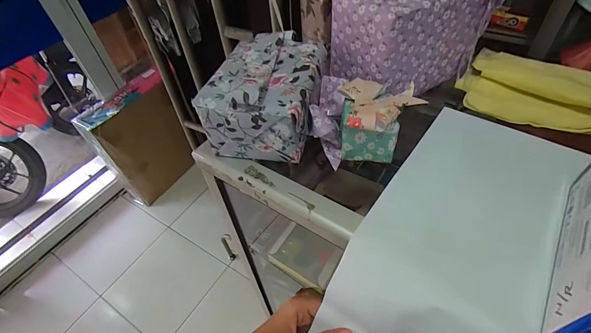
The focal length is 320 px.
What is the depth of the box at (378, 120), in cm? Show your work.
Endpoints: (343, 103), (427, 103)
Real size ≈ 9.4 cm
Size in the image = 427 − 343 = 84 px
Depth = focal length × real size / size in the image = 320 × 9.4 / 84 = 35.8 cm
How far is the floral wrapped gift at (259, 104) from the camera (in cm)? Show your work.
Endpoints: (192, 99), (317, 99)
Real size ≈ 15.7 cm
Size in the image = 317 − 192 = 125 px
Depth = focal length × real size / size in the image = 320 × 15.7 / 125 = 40.2 cm
